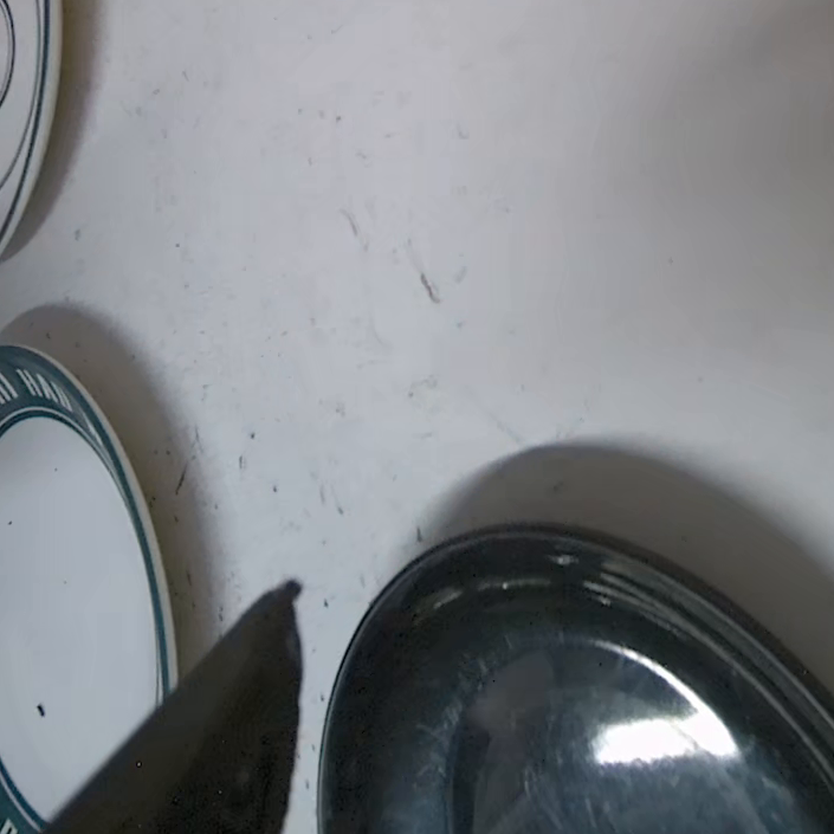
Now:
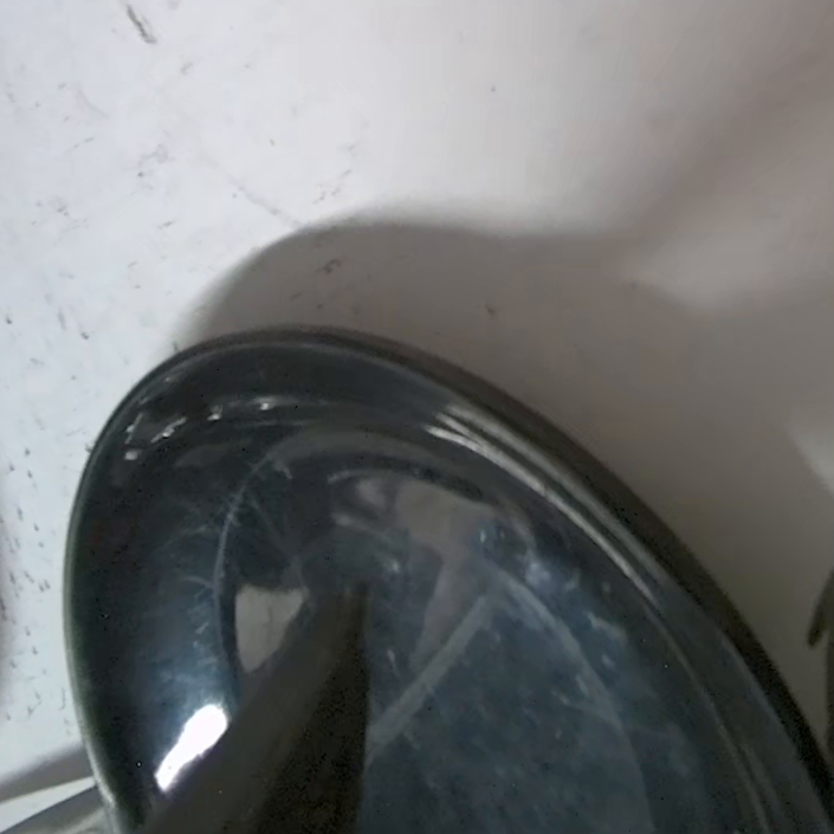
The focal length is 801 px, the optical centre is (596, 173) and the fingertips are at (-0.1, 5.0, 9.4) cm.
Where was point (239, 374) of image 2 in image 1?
[488, 560]
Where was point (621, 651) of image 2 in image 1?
[788, 809]
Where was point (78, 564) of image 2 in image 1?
[335, 702]
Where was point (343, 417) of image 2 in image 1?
[567, 600]
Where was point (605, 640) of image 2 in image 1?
[774, 799]
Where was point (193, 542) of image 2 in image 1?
[424, 693]
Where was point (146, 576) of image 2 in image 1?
[383, 718]
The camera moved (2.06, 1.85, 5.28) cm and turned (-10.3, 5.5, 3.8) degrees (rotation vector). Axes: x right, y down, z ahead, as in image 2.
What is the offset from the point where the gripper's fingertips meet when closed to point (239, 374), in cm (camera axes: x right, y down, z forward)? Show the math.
In image 1: (488, 560)
Lens distortion: small
Without the rotation = (488, 560) rotated by (10.3, -5.5, -3.8) degrees = (438, 408)
Parallax in x = 438 − 239 = 199 px
Pixels from centre = 438 − 596 = -158 px
Depth = (focal length × move right − pixels from centre × move ahead) / parallax = (801 × 2.06 − (-158) × 5.28) / 199 = (1650.06 − (-834.24)) / 199 = 2484.3 / 199 = 12.5 cm
Right of the camera ≈ -5.6 cm
Down from the camera ≈ 2.9 cm
Offset = (right, down, depth) − fingertips = (-5.6, 2.9, 12.5) − (-0.1, 5.0, 9.4) = (-5.5, -2.1, 3.1) cm
Between the fingers? no
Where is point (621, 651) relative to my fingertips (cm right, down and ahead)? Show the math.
In image 1: (788, 809)
Lens distortion: small
Without the rotation = (788, 809) rotated by (10.3, -5.5, -3.8) degrees = (724, 583)
Parallax in x = 724 − 621 = 103 px
Pixels from centre = 724 − 596 = 128 px
Depth = (focal length × move right − pixels from centre × move ahead) / parallax = (801 × 2.06 − 128 × 5.28) / 103 = (1650.06 − 675.84) / 103 = 974.22 / 103 = 9.5 cm
Right of the camera ≈ 0.3 cm
Down from the camera ≈ 5.3 cm
Offset = (right, down, depth) − fingertips = (0.3, 5.3, 9.5) − (-0.1, 5.0, 9.4) = (0.4, 0.3, 0.1) cm
Between the fingers? yes
